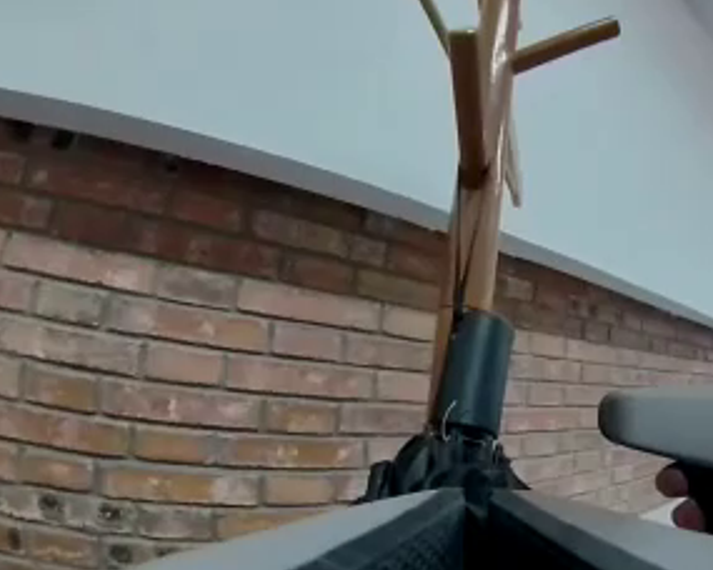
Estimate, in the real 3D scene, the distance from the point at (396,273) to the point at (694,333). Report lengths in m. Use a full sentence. The distance separating the point at (396,273) and the point at (694,333) is roughly 1.202 meters.
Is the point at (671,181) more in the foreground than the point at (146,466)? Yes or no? no
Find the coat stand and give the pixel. (474,148)
